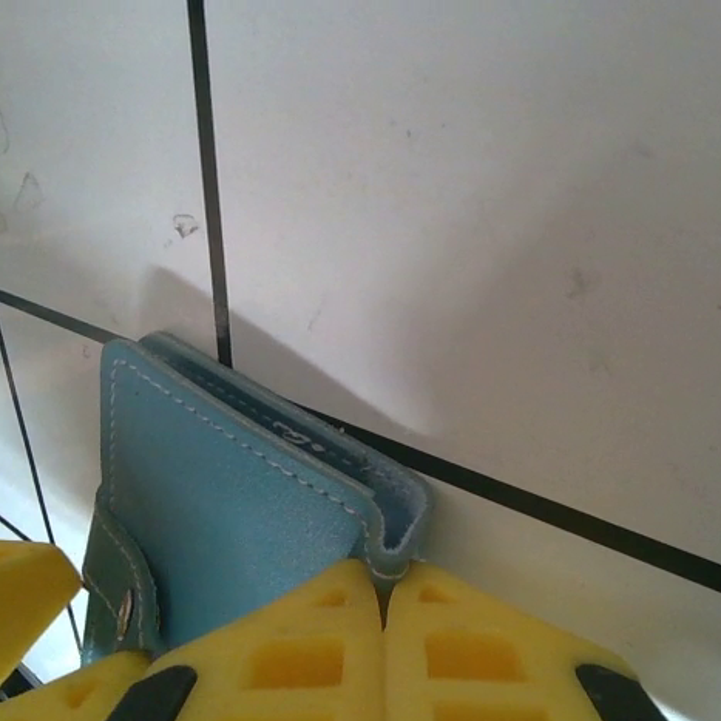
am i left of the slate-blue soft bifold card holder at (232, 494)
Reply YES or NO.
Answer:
NO
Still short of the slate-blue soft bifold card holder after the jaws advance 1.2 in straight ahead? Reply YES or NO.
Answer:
NO
